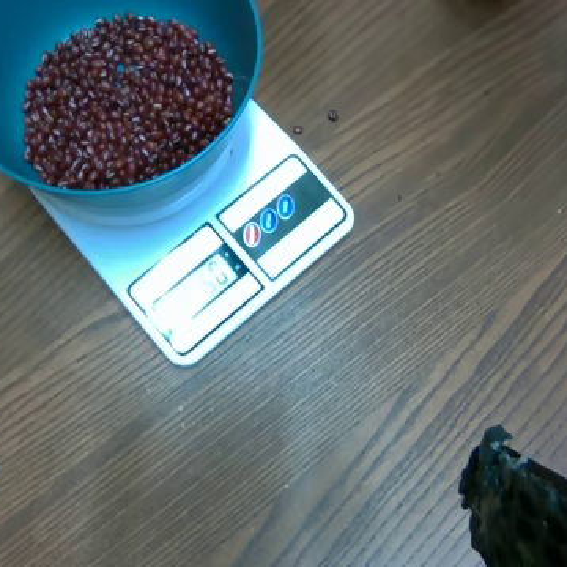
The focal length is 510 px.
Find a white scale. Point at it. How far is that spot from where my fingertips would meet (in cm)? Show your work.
Where the fingertips would meet: pixel (225, 466), depth ≈ 9.5 cm
White scale: pixel (199, 254), depth ≈ 32.6 cm
Forward = object depth - fingertip depth = 32.6 - 9.5 = 23.1 cm
Right of the fingertips ≈ -1.9 cm
Down from the fingertips ≈ -5.3 cm
Distance = sqrt(forward^2 + right^2 + down^2) = sqrt(23.1^2 + (-1.9)^2 + (-5.3)^2) = 23.8 cm
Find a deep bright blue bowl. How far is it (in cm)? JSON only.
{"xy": [2, 32], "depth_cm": 29.9}
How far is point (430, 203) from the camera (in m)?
0.35
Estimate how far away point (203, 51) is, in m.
0.32
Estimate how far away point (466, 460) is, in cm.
31.5
